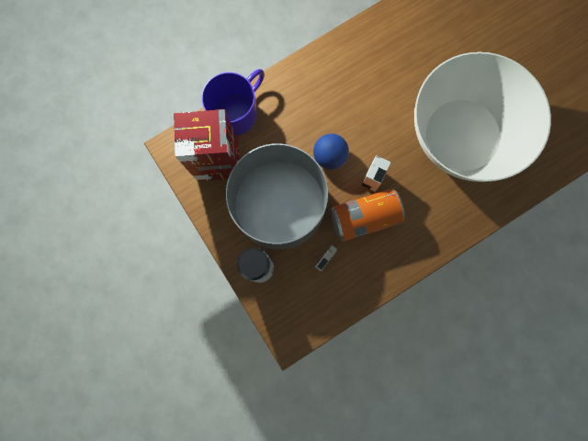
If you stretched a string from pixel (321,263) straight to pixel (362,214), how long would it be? Around 12.2 cm
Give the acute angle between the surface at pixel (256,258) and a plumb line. Around 90°
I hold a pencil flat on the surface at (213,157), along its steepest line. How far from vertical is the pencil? Around 1°
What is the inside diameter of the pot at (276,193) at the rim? Around 17.0 cm
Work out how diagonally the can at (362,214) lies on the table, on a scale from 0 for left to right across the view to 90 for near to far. Around 17°
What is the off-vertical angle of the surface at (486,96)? Around 29°
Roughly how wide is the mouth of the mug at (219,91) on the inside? Around 9.2 cm
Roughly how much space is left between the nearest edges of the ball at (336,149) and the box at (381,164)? Around 4.5 cm
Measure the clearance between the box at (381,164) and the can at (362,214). Around 0.8 cm
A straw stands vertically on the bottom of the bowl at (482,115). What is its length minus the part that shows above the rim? Around 10.5 cm
